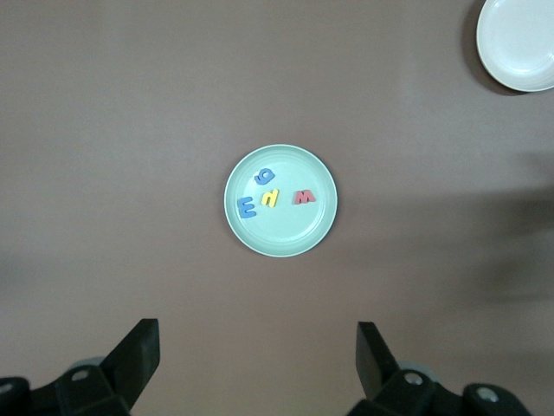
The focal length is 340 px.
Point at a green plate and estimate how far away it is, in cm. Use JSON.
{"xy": [287, 229], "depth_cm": 62.1}
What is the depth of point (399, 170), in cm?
61.5
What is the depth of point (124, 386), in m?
0.118
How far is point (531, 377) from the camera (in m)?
0.663
